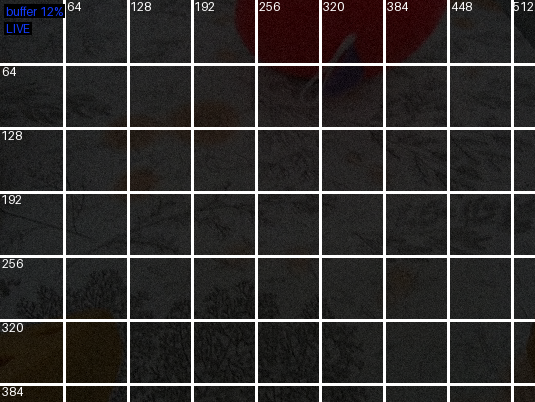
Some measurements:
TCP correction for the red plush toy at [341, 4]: right 0.4 inches and up 2.5 inches
